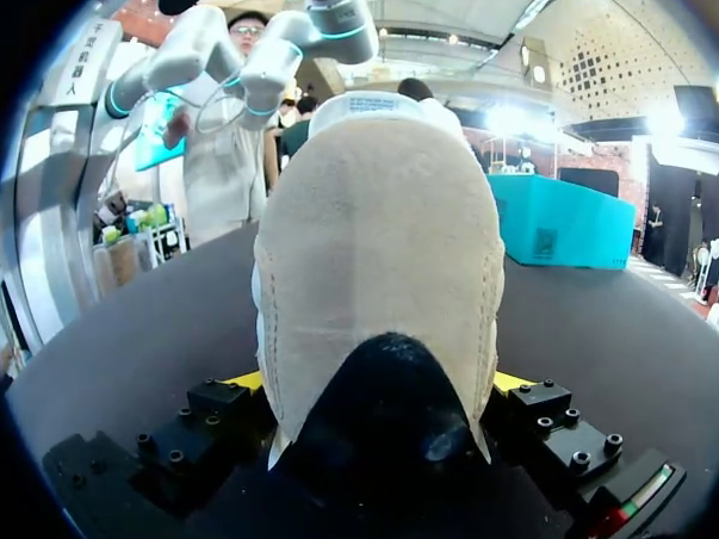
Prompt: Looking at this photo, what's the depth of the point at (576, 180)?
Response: About 358.9cm.

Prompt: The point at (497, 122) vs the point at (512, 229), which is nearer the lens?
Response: The point at (512, 229).

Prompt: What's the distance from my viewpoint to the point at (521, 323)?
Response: About 17.9cm.

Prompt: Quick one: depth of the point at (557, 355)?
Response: About 13.3cm.

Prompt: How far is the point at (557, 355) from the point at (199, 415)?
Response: About 20.9cm.

